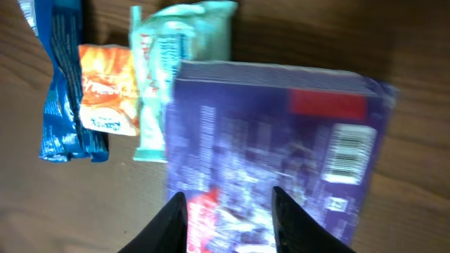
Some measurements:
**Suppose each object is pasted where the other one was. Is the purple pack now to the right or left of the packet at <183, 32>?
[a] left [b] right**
a

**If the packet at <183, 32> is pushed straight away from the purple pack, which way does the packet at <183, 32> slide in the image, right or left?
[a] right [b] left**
b

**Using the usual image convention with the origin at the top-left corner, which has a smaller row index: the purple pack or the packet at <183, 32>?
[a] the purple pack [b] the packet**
b

